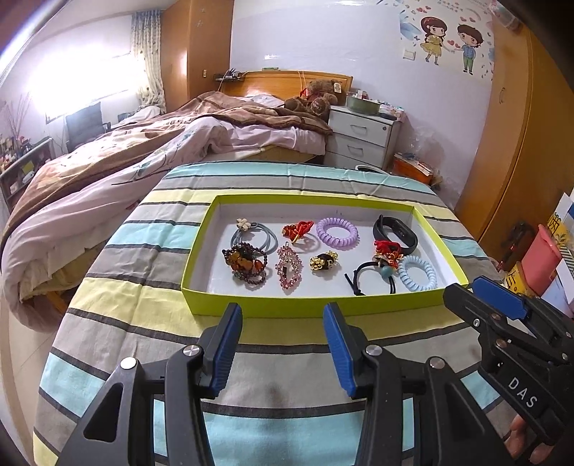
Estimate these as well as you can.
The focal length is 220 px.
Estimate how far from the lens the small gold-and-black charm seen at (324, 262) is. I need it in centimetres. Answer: 21.0 cm
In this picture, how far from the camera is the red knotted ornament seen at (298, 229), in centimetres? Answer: 24.1 cm
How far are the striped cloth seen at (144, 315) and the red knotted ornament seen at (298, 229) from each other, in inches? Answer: 7.1 in
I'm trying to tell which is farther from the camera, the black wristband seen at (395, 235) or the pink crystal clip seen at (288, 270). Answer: the black wristband
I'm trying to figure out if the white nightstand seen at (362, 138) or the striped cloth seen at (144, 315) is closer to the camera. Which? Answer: the striped cloth
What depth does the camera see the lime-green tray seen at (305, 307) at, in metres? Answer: 0.166 m
